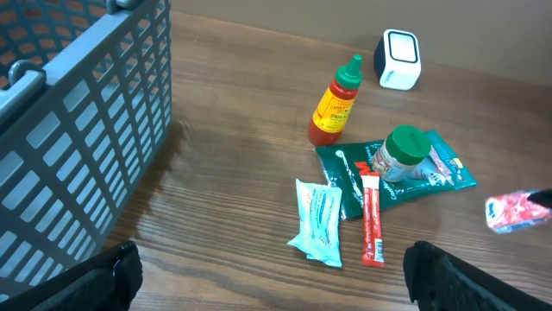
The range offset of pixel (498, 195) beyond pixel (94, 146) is 28 cm.
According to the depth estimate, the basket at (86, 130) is 23 cm from the camera.
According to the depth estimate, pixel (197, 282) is 36 cm from the camera.
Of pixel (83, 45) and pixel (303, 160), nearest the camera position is pixel (83, 45).
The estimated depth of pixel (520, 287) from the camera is 43 cm.
